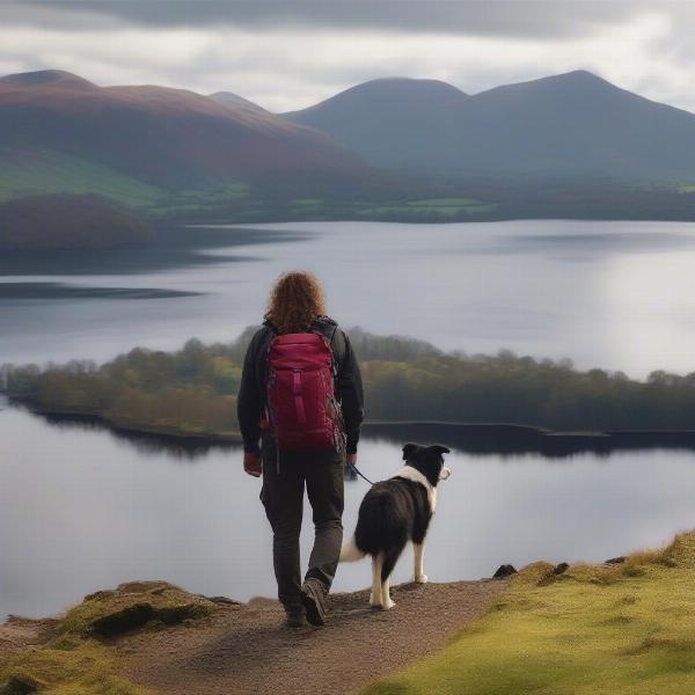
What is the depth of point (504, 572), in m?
9.63
